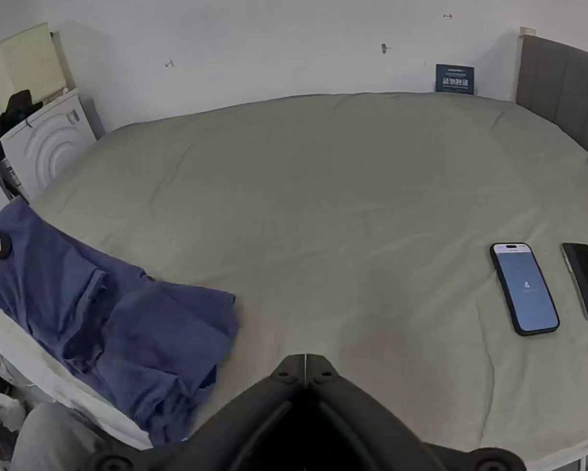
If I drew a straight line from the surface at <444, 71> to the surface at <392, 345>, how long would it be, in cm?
Around 113.8 cm, point to point.
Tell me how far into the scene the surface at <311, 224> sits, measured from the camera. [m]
Roughly 0.432 m.
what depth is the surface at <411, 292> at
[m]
The surface at <411, 292> sits about 0.316 m away.
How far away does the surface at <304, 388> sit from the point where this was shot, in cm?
Approximately 8.3 cm.
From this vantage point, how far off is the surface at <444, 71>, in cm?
Around 89.6 cm.
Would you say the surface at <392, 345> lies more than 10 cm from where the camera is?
Yes.
